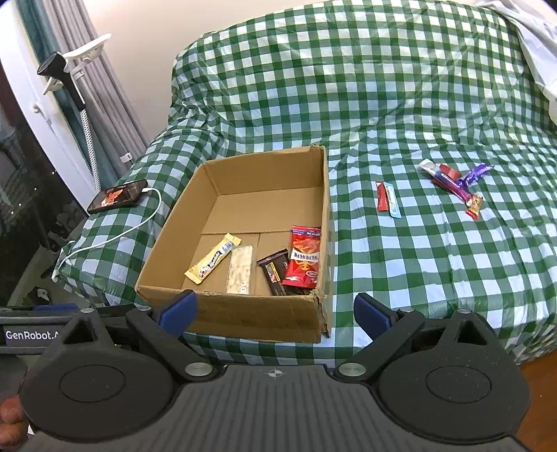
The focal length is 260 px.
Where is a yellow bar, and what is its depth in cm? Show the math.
Location: (212, 257)
Edges: (190, 280), (234, 236)
Span in the image = sqrt((234 - 190)**2 + (280 - 236)**2) = 62 px
Actual span ~ 12.0 cm
Distance from the camera = focal length * actual span / span in the image = 260 * 12.0 / 62 = 50.3 cm
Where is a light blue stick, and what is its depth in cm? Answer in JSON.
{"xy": [393, 201], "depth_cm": 51.2}
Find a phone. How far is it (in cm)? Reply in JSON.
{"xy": [118, 196], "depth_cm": 49.3}
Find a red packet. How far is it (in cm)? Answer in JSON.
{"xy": [304, 261], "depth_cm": 42.0}
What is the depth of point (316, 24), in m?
0.573
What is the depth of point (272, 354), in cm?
39.1
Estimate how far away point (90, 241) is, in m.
0.419
